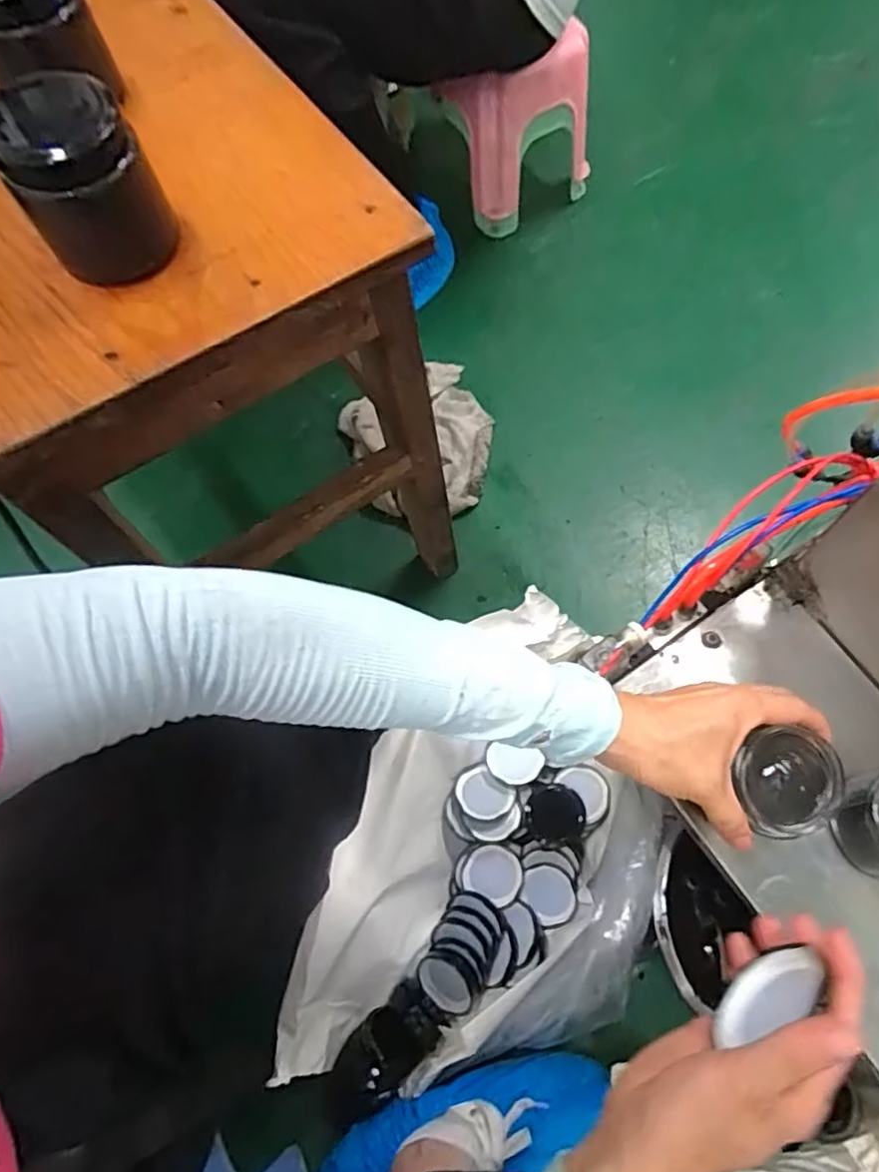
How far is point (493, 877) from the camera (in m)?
0.662
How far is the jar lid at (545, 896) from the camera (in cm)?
65.2
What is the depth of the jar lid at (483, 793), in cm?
67.4
